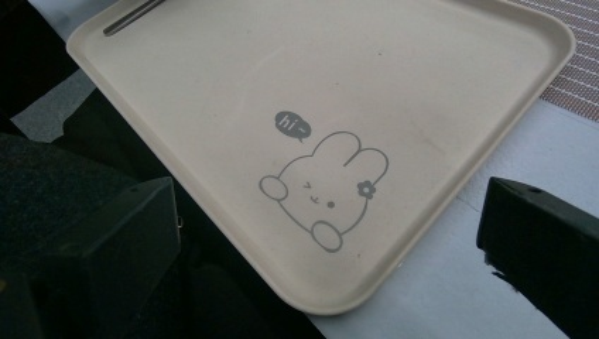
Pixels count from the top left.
Would you say the spot at 308,92 lies more than 50 cm from where the camera is?
A: Yes
B: No
Answer:
B
Give me the depth of the spot at 444,259.
A: 5 cm
B: 17 cm
C: 30 cm
D: 9 cm
Answer:
B
Work out how far the printed rabbit located at 328,188 is from the camera's viewpoint.
A: 20 cm
B: 11 cm
C: 33 cm
Answer:
A
